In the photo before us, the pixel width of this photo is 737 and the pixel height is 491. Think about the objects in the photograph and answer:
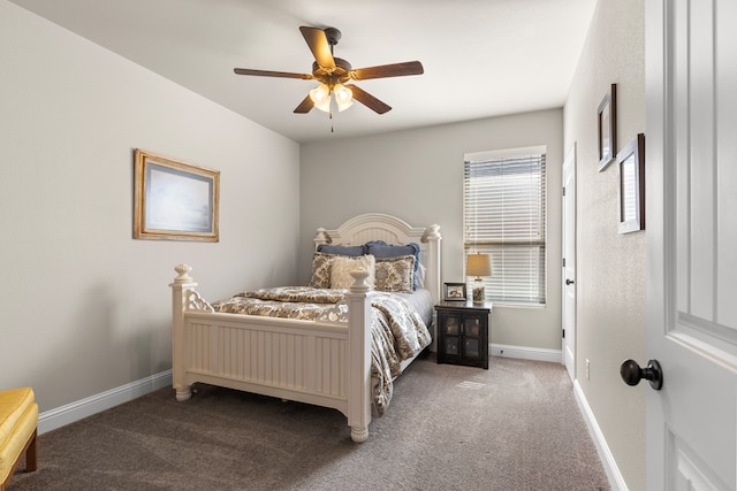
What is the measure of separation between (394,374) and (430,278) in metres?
1.69

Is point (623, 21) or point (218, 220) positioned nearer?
point (623, 21)

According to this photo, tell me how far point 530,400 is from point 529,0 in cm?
269

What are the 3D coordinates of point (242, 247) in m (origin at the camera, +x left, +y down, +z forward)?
(1.35, 0.02, 4.01)

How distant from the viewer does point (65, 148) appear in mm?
2465

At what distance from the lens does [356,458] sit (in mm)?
2062

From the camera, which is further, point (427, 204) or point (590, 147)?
point (427, 204)

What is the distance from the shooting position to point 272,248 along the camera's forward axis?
4473 mm

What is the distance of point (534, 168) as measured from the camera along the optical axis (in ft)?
12.8

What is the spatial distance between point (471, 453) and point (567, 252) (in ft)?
6.97

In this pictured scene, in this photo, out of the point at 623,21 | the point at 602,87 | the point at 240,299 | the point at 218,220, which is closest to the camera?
the point at 623,21

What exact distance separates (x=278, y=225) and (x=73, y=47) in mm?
2498

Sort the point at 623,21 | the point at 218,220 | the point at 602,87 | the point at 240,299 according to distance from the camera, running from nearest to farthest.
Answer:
the point at 623,21 → the point at 602,87 → the point at 240,299 → the point at 218,220

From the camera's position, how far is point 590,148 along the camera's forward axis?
2.41 meters

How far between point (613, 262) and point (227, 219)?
3.31m

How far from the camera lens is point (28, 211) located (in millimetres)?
2277

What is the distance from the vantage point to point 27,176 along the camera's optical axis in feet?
7.47

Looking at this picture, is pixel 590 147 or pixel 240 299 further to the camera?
pixel 240 299

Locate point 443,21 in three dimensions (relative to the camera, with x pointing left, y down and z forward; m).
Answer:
(-0.47, -1.41, 2.35)

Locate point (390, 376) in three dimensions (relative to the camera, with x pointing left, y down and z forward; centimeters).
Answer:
(-15, 88, 252)

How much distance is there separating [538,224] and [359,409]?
2.76 metres

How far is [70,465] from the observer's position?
6.57ft

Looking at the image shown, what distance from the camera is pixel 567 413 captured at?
8.59ft
